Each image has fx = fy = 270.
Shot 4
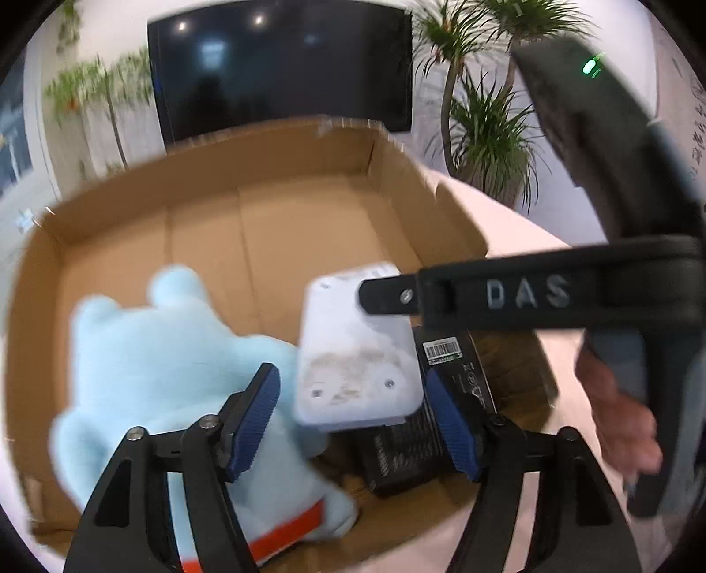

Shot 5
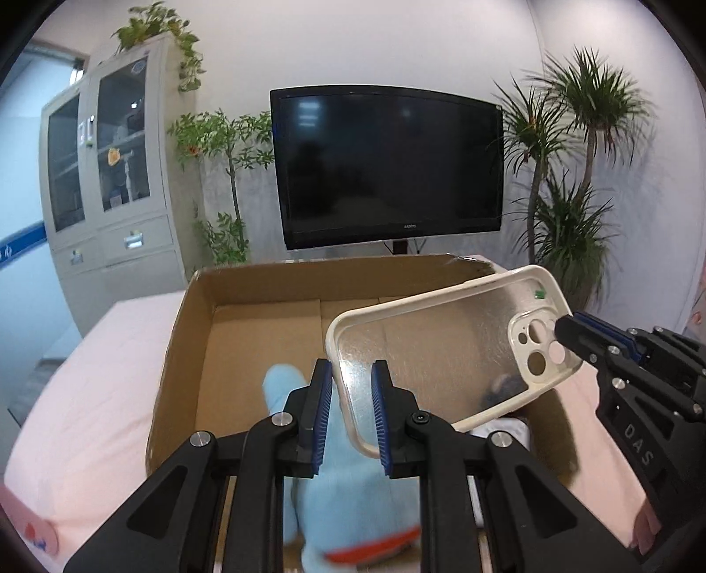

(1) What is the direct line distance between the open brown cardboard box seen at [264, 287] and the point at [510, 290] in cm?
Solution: 32.1 cm
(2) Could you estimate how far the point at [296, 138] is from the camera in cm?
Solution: 92.1 cm
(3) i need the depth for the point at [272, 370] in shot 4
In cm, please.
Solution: 11.1 cm
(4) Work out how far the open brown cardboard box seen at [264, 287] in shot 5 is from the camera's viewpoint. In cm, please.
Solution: 37.9 cm
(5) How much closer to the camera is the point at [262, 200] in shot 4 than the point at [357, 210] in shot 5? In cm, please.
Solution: 81.1 cm
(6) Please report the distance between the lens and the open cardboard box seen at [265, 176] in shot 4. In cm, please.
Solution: 29.9 cm
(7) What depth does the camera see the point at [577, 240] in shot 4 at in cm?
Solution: 125.7 cm
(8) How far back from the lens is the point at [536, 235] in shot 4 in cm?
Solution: 47.5 cm
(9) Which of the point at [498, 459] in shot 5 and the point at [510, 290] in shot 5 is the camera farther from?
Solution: The point at [510, 290] in shot 5
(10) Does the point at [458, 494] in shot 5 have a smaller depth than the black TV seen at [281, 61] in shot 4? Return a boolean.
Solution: True
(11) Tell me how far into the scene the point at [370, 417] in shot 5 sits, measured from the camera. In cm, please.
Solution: 12.3 cm
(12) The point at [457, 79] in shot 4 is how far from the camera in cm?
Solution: 98.2 cm
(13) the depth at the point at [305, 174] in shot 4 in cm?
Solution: 31.8 cm
